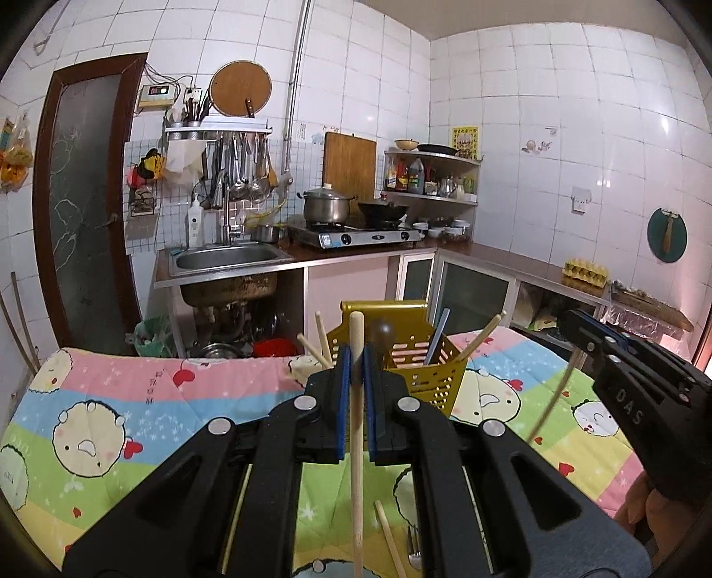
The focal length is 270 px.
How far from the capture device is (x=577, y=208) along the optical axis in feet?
4.436

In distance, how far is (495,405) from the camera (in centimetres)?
35.6

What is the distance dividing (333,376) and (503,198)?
215.3 centimetres

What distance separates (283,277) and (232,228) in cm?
43.4

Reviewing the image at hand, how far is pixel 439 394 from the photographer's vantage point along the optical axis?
0.283m

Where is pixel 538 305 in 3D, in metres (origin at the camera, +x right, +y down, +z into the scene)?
(1.109, 0.135, 1.407)

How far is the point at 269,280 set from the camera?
1.148 meters

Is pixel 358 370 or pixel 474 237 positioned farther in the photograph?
pixel 474 237

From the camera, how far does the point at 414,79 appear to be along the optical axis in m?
1.911

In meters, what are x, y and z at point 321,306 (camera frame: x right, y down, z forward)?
(-0.166, 0.110, 1.310)

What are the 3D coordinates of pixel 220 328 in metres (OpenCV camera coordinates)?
(-0.754, 0.252, 1.390)

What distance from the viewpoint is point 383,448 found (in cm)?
6.4

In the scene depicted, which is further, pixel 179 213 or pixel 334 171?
pixel 334 171

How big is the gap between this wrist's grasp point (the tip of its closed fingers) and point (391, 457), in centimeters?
6.8

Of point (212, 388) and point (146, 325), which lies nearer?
point (212, 388)

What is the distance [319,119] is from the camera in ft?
5.087

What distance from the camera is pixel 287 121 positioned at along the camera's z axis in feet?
4.647

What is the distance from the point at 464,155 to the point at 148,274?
7.887 ft

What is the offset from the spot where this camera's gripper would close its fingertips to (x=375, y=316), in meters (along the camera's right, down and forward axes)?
(0.023, 0.005, 0.191)

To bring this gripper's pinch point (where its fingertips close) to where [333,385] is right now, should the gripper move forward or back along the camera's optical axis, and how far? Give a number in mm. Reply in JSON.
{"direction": "back", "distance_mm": 42}

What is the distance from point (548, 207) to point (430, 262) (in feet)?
3.206

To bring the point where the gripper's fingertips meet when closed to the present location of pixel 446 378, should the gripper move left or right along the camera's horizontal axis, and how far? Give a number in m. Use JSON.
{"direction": "right", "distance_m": 0.098}

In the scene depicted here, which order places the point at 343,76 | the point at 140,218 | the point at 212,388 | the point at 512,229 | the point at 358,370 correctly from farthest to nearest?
1. the point at 512,229
2. the point at 343,76
3. the point at 140,218
4. the point at 212,388
5. the point at 358,370

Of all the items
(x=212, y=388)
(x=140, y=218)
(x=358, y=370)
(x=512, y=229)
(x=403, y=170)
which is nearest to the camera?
(x=358, y=370)

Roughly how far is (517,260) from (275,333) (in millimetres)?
1537

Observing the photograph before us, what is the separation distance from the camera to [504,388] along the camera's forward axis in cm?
38.9

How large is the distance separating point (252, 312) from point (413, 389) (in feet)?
4.471
